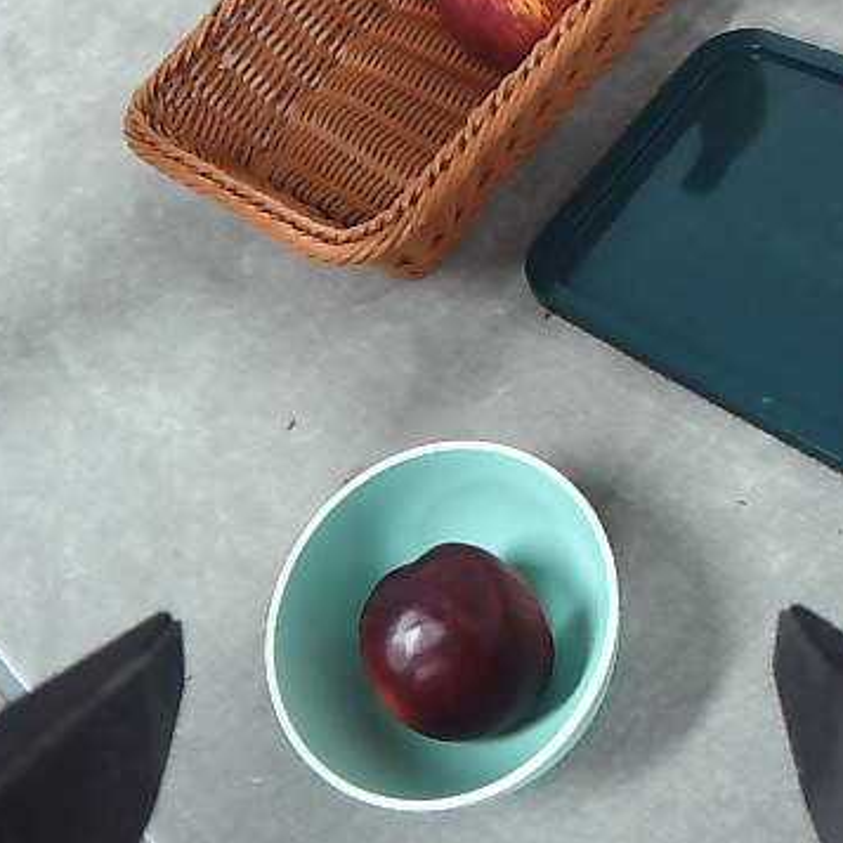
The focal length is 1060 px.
### Next, the distance between the grey table at <62, 369> and the glossy maroon plum at <456, 641>. Give it in millimetres. Leave out the unit.
310

### Out of the teal bowl at <537, 515> and the glossy maroon plum at <456, 641>, which is closer in?
glossy maroon plum

### Ignore everything else; how wide is the glossy maroon plum at <456, 641>, in millimetres? Leave out the unit.
60

### How distant is the wicker basket at <393, 88> from the teal bowl at <537, 515>, in millimetres? Leave out the unit.
273

